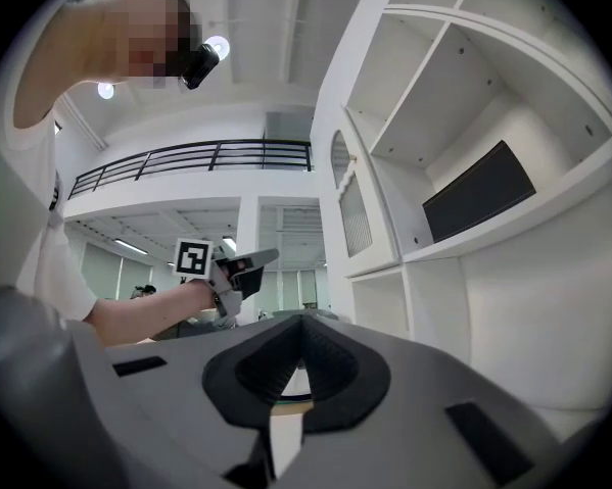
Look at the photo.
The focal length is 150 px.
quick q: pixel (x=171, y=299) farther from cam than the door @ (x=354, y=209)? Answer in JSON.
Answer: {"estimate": false}
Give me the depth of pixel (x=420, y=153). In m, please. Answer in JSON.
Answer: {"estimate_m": 0.370}
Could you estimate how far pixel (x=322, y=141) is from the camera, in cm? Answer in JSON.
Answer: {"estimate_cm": 162.7}
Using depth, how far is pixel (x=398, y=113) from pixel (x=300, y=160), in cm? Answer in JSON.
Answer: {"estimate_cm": 235.9}
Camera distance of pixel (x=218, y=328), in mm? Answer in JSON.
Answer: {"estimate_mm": 715}
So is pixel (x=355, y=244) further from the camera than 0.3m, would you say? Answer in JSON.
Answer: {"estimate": true}
